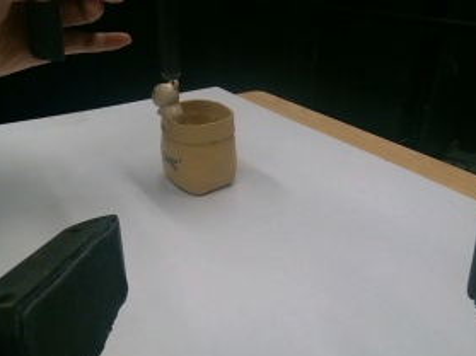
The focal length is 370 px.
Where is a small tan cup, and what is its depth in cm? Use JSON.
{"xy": [198, 133], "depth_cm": 34.5}
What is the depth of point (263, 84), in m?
1.088
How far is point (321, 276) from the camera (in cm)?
28.8
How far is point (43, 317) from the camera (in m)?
0.061
